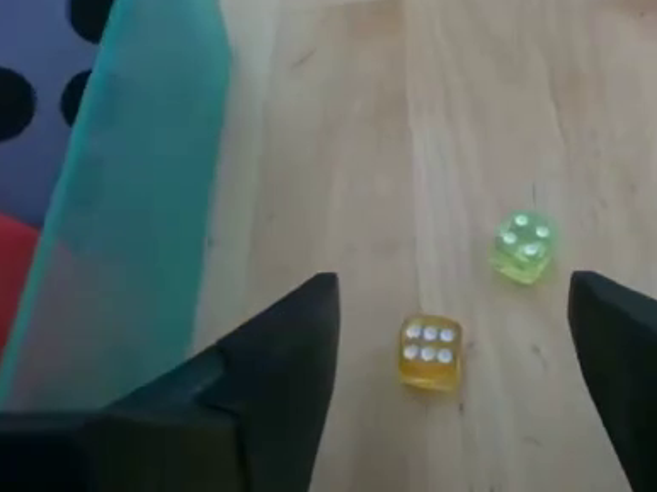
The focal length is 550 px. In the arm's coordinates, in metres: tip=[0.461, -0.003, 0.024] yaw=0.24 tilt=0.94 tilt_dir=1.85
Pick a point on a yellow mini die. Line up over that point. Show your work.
Yellow mini die: at (433, 354)
Where the gripper would land: (452, 323)
Error right in the image ≈ -0.005 m
Error up in the image ≈ -0.007 m
Image right, in the arm's axes = (cos(yaw), sin(yaw)) = (cos(0.24), sin(0.24)) = (0.971, 0.238)
Image up, in the arm's axes = (-sin(yaw), cos(yaw)) = (-0.238, 0.971)
Move = error right × image right + error up × image up = -0.005 × (0.971, 0.238) + (-0.007) × (-0.238, 0.971) = (-0.003, -0.008) m
New position = tip + move = (0.461, -0.003) + (-0.003, -0.008) = (0.458, -0.011) m
Length of the move = √((-0.003)² + (-0.008)²) = 0.009 m
Lined up already (within 0.02 m)? 0.009 < 0.02, so yes
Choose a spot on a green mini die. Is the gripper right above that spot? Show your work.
Green mini die: at (523, 247)
Where the gripper would land: (452, 323)
Error right in the image ≈ 0.018 m
Error up in the image ≈ 0.018 m
Image right, in the arm's axes = (cos(yaw), sin(yaw)) = (cos(0.24), sin(0.24)) = (0.971, 0.238)
Image up, in the arm's axes = (-sin(yaw), cos(yaw)) = (-0.238, 0.971)
Move = error right × image right + error up × image up = 0.018 × (0.971, 0.238) + 0.018 × (-0.238, 0.971) = (0.013, 0.022) m
New position = tip + move = (0.461, -0.003) + (0.013, 0.022) = (0.474, 0.019) m
Length of the move = √(0.013² + 0.022²) = 0.026 m
Lined up (within 0.02 m)? 0.026 ≥ 0.02, so no
